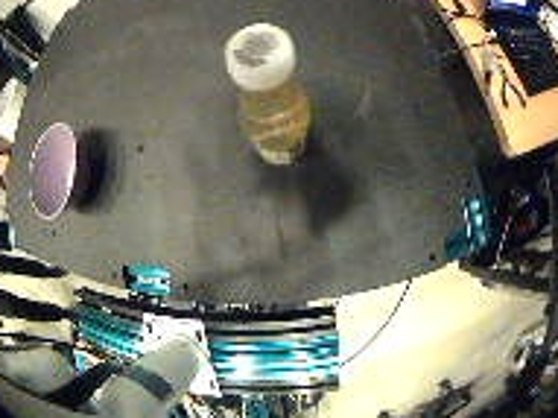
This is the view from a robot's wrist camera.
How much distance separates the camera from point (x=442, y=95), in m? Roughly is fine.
0.30 metres.
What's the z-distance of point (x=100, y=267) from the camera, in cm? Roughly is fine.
36 centimetres.
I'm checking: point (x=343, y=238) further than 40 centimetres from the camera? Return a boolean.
False
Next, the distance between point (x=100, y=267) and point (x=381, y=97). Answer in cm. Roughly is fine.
57 centimetres.
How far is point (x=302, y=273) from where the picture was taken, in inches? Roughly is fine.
13 inches.
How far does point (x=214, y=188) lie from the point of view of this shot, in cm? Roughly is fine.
34 centimetres.
